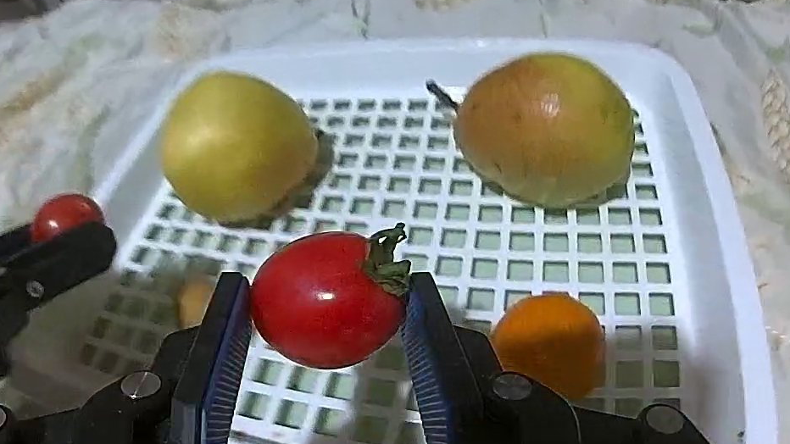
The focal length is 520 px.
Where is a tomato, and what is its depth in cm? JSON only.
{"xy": [325, 300], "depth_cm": 10.7}
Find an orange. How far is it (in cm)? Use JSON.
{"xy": [547, 338], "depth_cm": 14.9}
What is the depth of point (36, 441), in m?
0.063
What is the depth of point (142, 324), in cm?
23.1
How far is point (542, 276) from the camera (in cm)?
20.1
